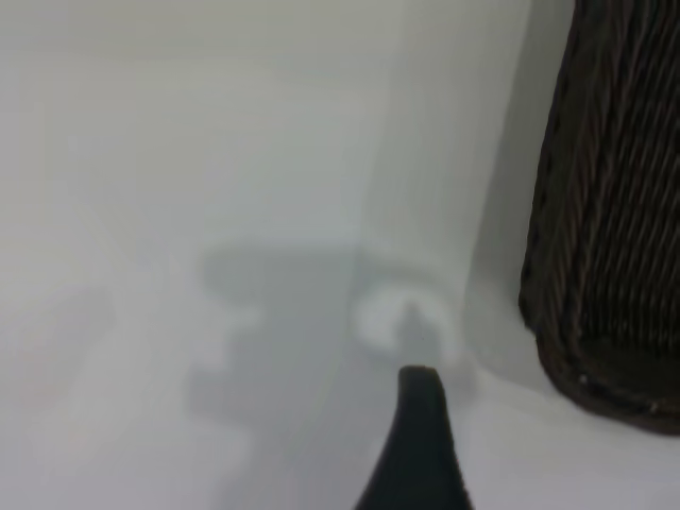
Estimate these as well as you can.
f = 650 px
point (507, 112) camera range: 39.0 centimeters
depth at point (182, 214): 38.1 centimeters
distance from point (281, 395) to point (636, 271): 21.4 centimeters
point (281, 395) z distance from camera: 37.6 centimeters
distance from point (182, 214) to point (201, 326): 6.7 centimeters
